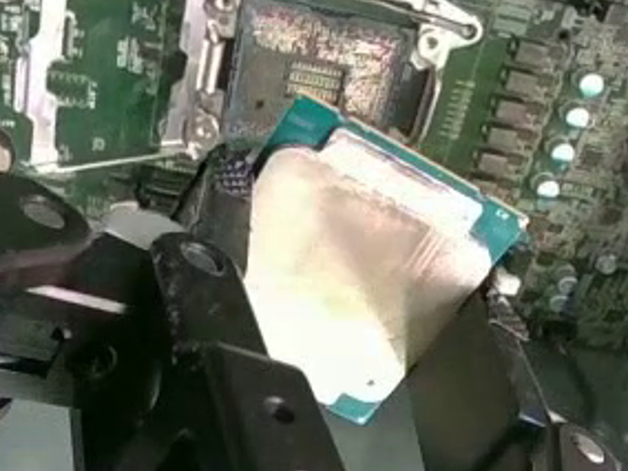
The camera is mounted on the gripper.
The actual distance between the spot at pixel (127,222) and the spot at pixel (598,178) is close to 9.7 inches.
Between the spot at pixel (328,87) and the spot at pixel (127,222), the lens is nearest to the spot at pixel (127,222).
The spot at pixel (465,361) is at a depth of 5.6 inches.
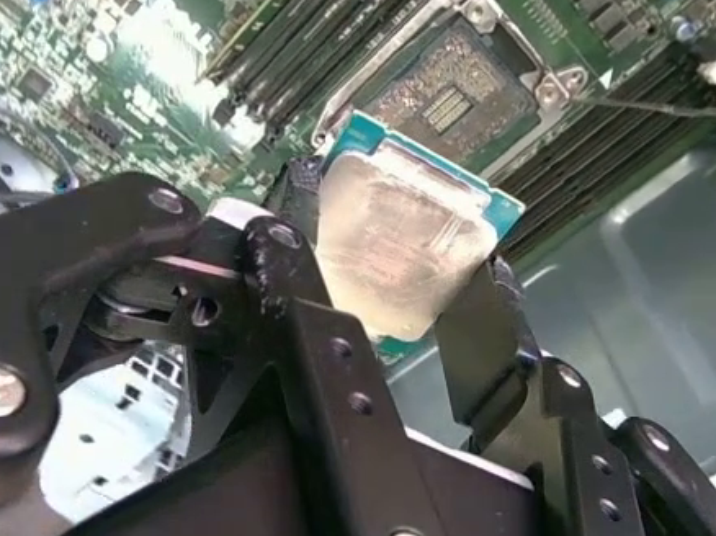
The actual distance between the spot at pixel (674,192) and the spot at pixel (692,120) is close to 1.2 inches.
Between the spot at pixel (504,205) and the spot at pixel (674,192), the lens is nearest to the spot at pixel (504,205).
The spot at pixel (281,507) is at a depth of 2.7 inches.
